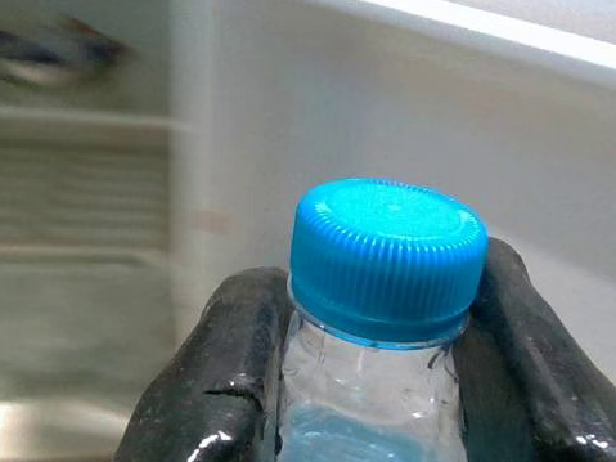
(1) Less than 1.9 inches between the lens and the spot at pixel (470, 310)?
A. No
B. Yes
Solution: A
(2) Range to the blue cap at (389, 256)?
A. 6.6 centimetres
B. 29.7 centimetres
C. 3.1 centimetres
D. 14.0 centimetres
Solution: A
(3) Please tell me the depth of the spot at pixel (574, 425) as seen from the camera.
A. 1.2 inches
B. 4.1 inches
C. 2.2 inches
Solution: C
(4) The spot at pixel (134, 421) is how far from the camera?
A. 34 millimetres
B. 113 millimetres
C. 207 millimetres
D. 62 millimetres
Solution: D
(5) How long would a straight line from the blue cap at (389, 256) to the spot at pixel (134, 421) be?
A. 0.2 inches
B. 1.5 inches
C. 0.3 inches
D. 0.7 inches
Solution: B
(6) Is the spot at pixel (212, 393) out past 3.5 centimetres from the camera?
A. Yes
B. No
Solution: A
